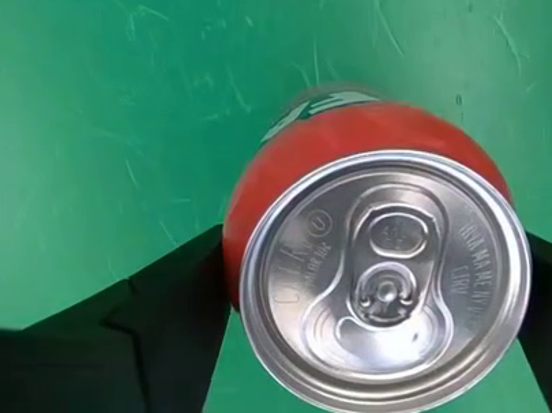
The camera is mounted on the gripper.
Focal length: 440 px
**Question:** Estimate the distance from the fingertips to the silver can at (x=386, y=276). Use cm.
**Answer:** approx. 3.3 cm

